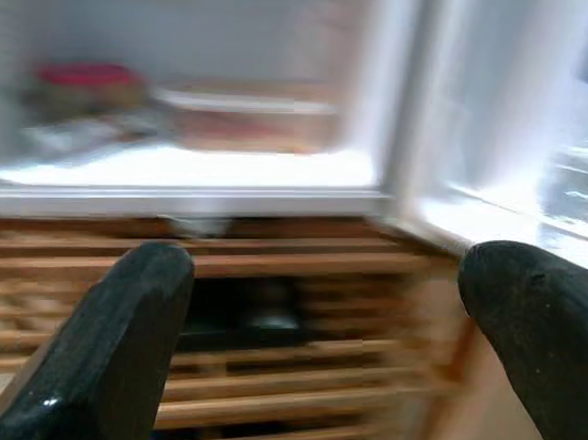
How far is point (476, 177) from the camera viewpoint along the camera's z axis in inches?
12.55

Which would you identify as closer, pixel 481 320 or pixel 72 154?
pixel 481 320

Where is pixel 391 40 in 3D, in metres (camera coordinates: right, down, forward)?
(0.089, -0.165, 0.396)

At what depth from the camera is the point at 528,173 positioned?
0.994 ft

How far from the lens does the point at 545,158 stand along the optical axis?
0.289 m

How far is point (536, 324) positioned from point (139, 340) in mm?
68

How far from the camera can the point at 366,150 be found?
0.456 metres

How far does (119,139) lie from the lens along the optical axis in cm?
46.4

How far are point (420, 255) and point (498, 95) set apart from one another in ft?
0.512

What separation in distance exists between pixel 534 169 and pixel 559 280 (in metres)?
0.262

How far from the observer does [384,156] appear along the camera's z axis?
0.421 m

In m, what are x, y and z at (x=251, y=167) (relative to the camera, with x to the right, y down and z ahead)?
(-0.045, -0.055, 0.453)

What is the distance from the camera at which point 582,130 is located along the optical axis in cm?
24.1

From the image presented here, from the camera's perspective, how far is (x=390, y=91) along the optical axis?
401mm

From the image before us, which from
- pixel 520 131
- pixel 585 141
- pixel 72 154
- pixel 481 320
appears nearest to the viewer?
pixel 481 320

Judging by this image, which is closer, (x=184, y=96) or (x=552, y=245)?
(x=552, y=245)

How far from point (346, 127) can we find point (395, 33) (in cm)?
13.2

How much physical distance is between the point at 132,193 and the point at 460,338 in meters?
0.394

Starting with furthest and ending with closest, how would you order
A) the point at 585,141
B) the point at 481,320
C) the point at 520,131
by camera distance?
the point at 520,131, the point at 585,141, the point at 481,320

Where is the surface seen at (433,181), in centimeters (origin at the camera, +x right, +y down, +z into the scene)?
(9.8, -2.7, 30.4)

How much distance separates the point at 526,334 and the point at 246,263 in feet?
1.011

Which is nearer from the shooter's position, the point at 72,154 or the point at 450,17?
the point at 450,17

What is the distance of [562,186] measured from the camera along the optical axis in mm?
253
